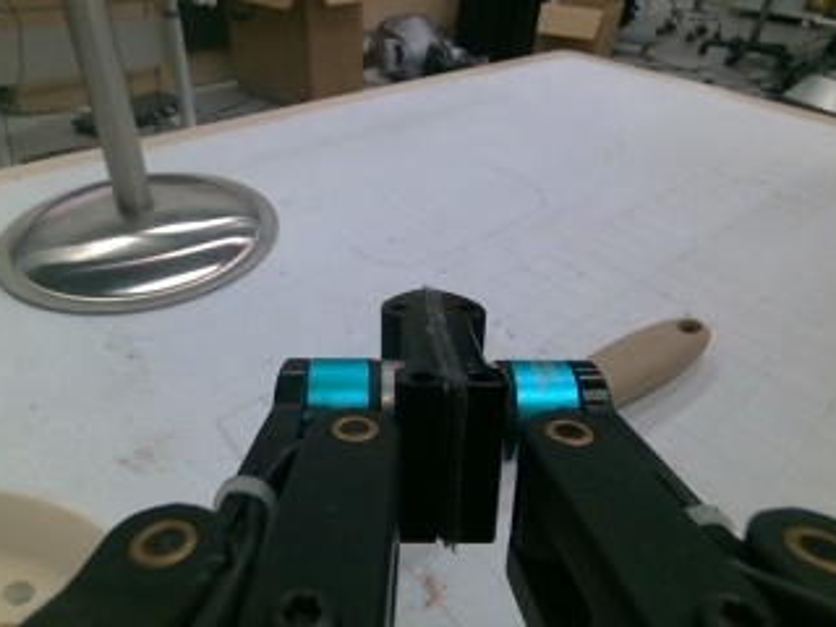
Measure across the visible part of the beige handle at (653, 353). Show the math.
True size ≈ 2.3 cm
Endpoints: (641, 330), (668, 380)
Size in pixels = √((668 - 641)² + (380 - 330)²) = 57 px
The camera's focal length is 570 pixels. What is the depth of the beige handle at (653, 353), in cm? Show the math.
Depth = focal length · true size / size in pixels = 570 · 2.3 / 57 = 23.0 cm
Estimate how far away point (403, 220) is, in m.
0.337
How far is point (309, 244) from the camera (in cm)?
31.3
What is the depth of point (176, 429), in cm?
20.9
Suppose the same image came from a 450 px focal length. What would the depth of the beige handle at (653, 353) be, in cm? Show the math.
Depth = focal length · true size / size in pixels = 450 · 2.3 / 57 = 18.2 cm
